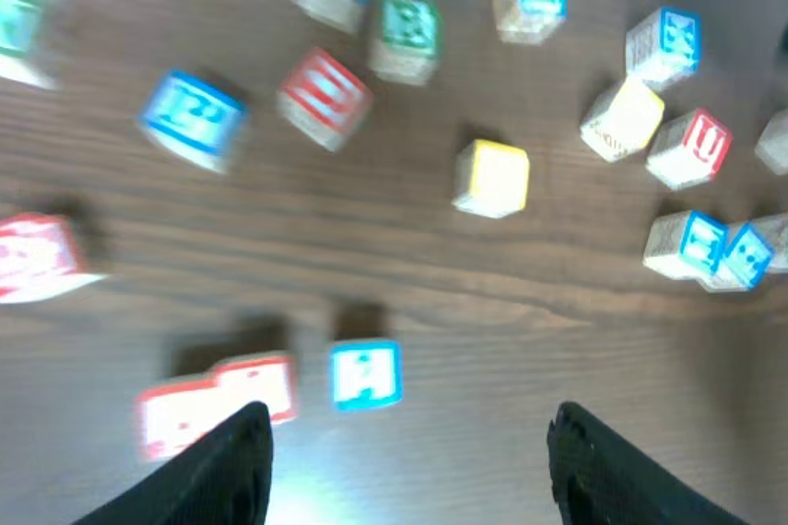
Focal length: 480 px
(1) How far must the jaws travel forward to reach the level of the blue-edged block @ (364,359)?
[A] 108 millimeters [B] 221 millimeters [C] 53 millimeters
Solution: A
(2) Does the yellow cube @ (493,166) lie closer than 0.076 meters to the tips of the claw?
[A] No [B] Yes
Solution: A
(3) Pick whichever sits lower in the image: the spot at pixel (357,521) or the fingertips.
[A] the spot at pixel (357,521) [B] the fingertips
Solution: A
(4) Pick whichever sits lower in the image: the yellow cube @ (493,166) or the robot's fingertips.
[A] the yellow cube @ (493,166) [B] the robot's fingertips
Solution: B
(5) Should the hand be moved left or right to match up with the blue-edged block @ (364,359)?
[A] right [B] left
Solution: B
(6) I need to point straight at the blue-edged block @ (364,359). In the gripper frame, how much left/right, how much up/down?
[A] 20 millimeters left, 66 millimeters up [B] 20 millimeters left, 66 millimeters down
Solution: B
